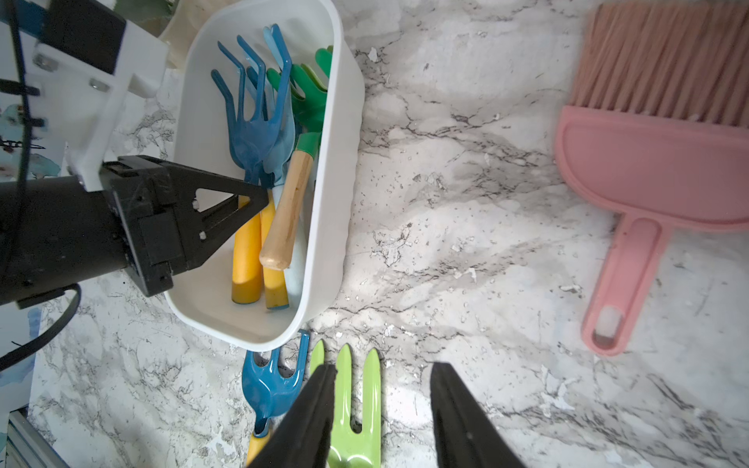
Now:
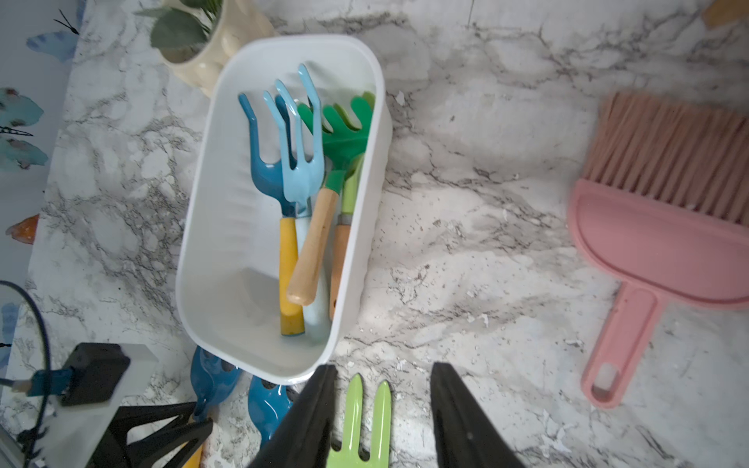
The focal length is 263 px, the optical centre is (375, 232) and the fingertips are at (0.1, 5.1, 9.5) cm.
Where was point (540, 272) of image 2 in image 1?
[528, 215]
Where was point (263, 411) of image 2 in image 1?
[258, 391]
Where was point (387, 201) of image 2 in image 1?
[366, 162]
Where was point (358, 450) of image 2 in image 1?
[350, 422]
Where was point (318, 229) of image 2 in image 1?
[291, 191]
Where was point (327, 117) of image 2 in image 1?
[298, 81]
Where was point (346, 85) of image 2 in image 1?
[315, 47]
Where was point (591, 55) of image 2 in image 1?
out of view
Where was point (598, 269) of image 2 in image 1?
[592, 203]
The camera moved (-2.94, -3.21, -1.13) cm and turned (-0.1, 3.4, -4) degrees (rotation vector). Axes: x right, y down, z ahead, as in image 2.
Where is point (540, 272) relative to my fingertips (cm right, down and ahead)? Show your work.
Same point in image 1: (528, 215)
Lens distortion: small, but non-square pixels can throw off triangulation
Estimated depth ≈ 19.9 cm
Right of the camera ≈ 12.4 cm
Down from the camera ≈ 2.8 cm
Offset = (right, down, depth) − fingertips = (12.4, 2.8, 19.9) − (0.1, 5.1, 9.5) = (12.3, -2.3, 10.4) cm
Would closing now pinch that exact spot? no
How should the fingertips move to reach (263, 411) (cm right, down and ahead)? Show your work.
Same point in image 1: (258, 391)
Lens distortion: small
Without the rotation = (258, 391) rotated by (0.1, -3.4, 4) degrees = (228, 386)
Disparity in x = 228 − 263 = -35 px
Pixels from centre = 228 − 375 = -147 px
Depth = (focal length × move right − pixels from centre × move ahead) ÷ disparity = (263 × (-2.94) − (-147) × (-1.13)) ÷ (-35) = (-773.22 − 166.11) ÷ (-35) = -939.33 ÷ (-35) = 26.8 cm
Right of the camera ≈ -11.5 cm
Down from the camera ≈ 17.1 cm
Offset = (right, down, depth) − fingertips = (-11.5, 17.1, 26.8) − (0.1, 5.1, 9.5) = (-11.6, 12.0, 17.3) cm
Would closing now pinch that exact spot? no
